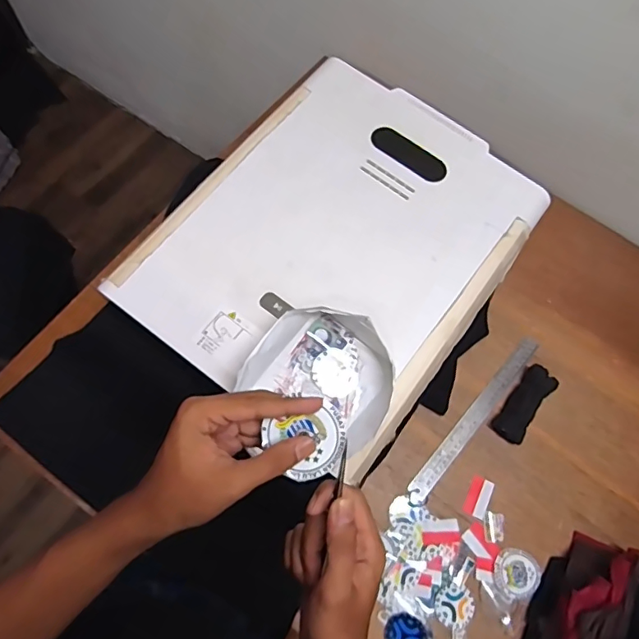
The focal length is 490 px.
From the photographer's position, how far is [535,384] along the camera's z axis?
763 millimetres

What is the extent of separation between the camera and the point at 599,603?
0.610 m

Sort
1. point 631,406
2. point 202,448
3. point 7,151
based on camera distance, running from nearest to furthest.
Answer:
point 202,448, point 631,406, point 7,151

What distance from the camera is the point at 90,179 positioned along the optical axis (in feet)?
5.845

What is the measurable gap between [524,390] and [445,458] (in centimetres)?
16.5

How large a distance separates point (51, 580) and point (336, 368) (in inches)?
13.70

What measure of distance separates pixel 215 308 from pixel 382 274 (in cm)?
22.2

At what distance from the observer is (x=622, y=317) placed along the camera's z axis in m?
0.840

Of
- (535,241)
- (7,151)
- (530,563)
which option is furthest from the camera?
(7,151)

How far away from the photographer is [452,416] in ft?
2.495

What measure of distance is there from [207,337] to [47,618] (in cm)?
32.6

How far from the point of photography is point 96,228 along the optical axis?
1.758m

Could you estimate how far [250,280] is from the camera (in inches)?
24.98

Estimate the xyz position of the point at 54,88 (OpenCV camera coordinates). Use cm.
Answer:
(-102.5, -89.5, 189.8)

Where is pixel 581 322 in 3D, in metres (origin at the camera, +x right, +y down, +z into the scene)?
(0.448, 0.005, 0.840)

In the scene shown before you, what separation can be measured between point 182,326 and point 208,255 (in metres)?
0.103

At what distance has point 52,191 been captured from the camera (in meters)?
1.752

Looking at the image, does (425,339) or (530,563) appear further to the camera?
(530,563)

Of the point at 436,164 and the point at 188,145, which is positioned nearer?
the point at 436,164

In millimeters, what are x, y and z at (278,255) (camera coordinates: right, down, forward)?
(-54, -86, 652)

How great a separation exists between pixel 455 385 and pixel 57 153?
1.751 metres

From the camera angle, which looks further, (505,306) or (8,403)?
(505,306)

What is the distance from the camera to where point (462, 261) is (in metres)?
0.657
